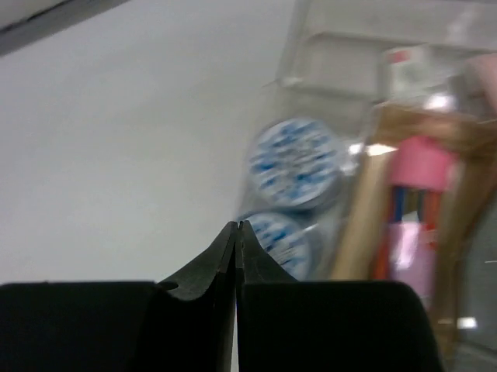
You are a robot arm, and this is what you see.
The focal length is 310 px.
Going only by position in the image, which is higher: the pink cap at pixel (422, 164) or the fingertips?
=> the pink cap at pixel (422, 164)
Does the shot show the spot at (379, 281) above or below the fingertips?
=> below
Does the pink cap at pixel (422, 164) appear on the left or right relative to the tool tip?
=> right
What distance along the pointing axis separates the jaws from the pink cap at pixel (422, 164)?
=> 6.4 cm
